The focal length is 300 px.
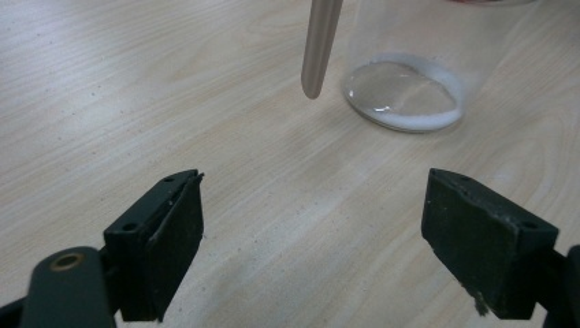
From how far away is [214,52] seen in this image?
0.216m

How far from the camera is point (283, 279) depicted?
123 mm

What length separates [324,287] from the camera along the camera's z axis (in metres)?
0.121

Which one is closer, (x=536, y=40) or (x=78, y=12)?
(x=536, y=40)

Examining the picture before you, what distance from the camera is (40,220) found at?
136mm

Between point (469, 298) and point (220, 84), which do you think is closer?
point (469, 298)

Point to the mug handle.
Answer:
(320, 44)

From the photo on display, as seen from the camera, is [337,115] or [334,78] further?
[334,78]

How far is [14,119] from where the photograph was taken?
6.84 inches

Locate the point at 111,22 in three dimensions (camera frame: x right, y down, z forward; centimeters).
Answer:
(-14.5, -11.5, 23.9)

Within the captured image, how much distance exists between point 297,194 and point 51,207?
0.386 feet

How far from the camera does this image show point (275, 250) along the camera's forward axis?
5.11 inches

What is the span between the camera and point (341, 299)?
11.9cm

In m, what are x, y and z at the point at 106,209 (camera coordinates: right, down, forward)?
(-0.088, 0.022, 0.140)

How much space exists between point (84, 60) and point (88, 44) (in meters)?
0.021

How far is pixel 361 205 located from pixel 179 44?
17.9cm

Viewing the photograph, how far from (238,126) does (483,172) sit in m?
0.135

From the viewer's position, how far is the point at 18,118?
174 mm
